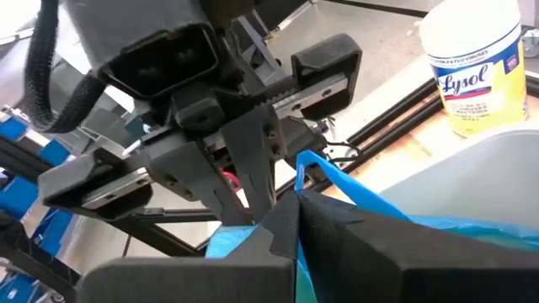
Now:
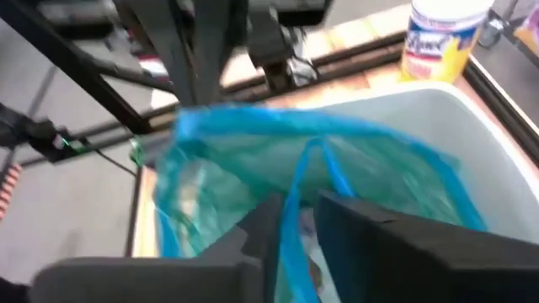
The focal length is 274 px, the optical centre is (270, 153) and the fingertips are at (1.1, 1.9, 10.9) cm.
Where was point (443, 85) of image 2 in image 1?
[514, 125]
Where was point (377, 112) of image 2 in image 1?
[441, 184]
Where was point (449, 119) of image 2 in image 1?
out of view
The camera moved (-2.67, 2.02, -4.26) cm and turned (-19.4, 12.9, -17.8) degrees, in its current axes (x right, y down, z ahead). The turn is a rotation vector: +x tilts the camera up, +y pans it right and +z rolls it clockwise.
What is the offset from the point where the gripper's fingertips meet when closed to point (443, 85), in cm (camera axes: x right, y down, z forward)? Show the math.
Same point in image 1: (514, 125)
Lens distortion: small, but the point shifts too little to triangulate reliably
Estimated depth ≈ 21.2 cm
Right of the camera = (x − centre x) × depth / focal length = (443 − 270) × 21.2 / 274 = 13.4 cm
Down from the camera = (y − centre y) × depth / focal length = (85 − 153) × 21.2 / 274 = -5.3 cm
From the fingertips = (right, down, depth) − fingertips = (13.4, -5.3, 21.2) − (1.1, 1.9, 10.9) = (12.3, -7.2, 10.3) cm
Would closing now pinch that exact spot? no
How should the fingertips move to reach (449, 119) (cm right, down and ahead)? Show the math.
Same point in image 1: out of view, so can't triangulate
Estimated depth ≈ 21.9 cm
Right of the camera ≈ 14.5 cm
Down from the camera ≈ -2.8 cm
From the fingertips = (right, down, depth) − fingertips = (14.5, -2.8, 21.9) − (1.1, 1.9, 10.9) = (13.4, -4.7, 11.0) cm
Would closing now pinch that exact spot? no
